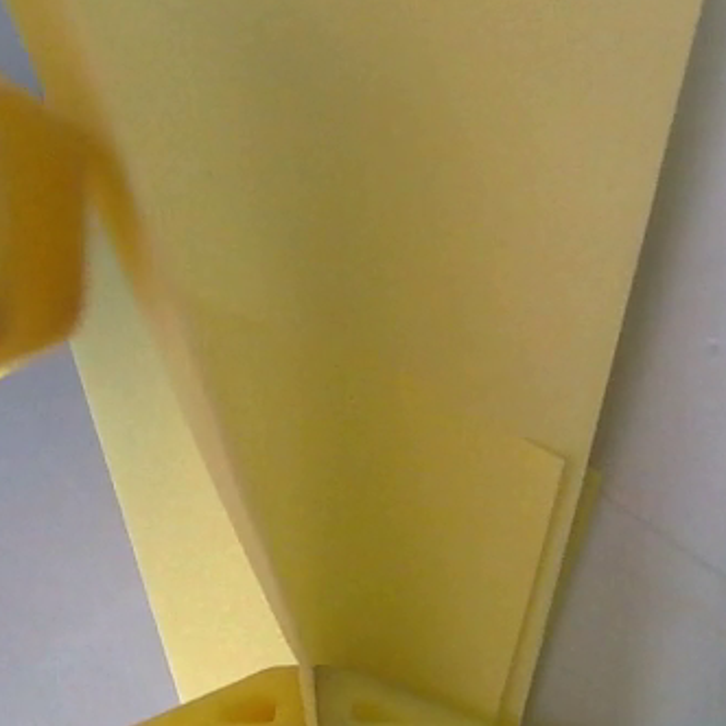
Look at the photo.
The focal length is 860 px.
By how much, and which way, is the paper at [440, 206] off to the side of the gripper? 1.1cm right
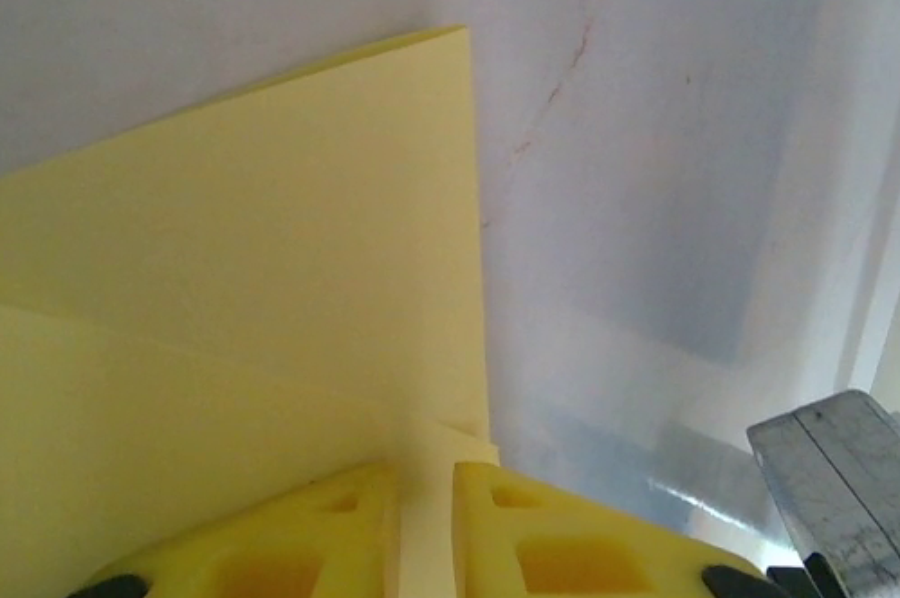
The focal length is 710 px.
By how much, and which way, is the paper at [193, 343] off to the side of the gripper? 2.2cm left
